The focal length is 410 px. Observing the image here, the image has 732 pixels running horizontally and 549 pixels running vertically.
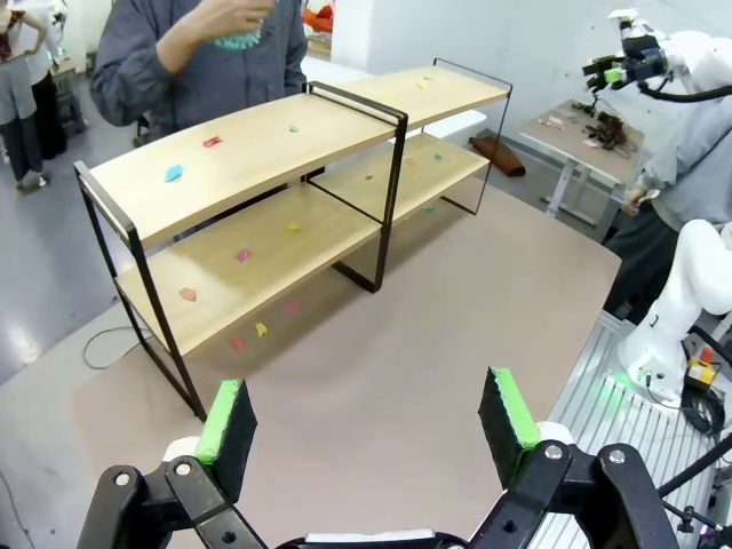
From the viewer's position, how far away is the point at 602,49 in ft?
8.49

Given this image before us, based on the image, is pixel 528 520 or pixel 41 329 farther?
pixel 41 329

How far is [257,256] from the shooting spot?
612 millimetres

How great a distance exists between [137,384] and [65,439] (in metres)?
0.17

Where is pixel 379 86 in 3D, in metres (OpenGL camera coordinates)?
(0.021, 0.362, -0.720)

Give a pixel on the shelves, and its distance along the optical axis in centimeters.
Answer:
(264, 149), 48.8 centimeters

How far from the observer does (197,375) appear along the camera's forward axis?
626 mm

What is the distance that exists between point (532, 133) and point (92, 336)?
6.195 ft

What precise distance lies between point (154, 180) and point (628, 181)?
1890mm

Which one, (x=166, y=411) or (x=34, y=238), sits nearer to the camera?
(x=166, y=411)

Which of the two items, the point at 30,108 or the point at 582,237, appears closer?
the point at 582,237

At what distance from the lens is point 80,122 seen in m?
3.02

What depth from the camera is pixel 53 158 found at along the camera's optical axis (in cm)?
270.3

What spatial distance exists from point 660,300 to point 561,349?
1.038ft

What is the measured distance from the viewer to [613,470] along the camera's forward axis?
0.266 ft

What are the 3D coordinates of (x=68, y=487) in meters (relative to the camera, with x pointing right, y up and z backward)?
(-0.473, -0.327, -0.473)

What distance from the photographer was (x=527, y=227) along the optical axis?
1.04 m

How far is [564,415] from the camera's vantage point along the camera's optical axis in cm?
79.8
